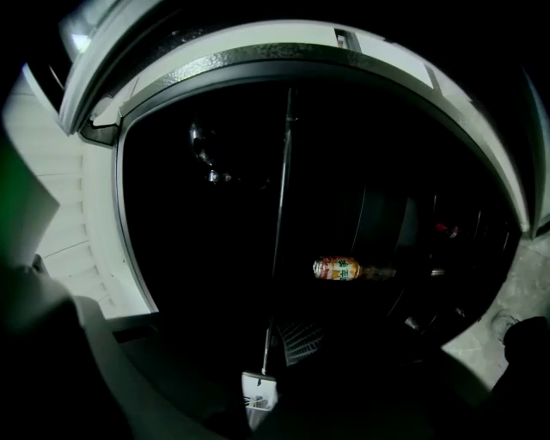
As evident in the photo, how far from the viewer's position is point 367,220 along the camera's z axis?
1.043 ft

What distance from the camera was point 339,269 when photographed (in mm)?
291

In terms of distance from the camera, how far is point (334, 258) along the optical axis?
308 mm

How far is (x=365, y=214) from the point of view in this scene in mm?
316

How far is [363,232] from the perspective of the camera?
0.325 meters

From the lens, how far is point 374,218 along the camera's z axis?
0.314 meters

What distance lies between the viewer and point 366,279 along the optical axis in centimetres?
29.3

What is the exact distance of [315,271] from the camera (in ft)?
0.996

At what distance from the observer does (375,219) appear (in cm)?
31.4
